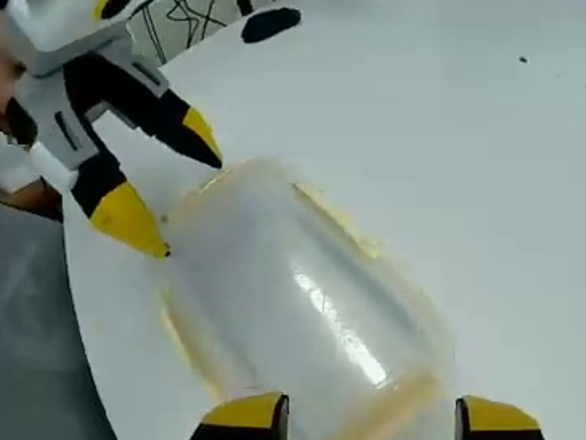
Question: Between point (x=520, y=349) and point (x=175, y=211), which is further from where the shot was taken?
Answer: point (x=175, y=211)

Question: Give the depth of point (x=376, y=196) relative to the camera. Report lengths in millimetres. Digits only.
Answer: 266

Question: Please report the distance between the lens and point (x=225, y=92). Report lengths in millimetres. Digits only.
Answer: 426

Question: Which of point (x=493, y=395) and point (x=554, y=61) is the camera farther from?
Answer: point (x=554, y=61)

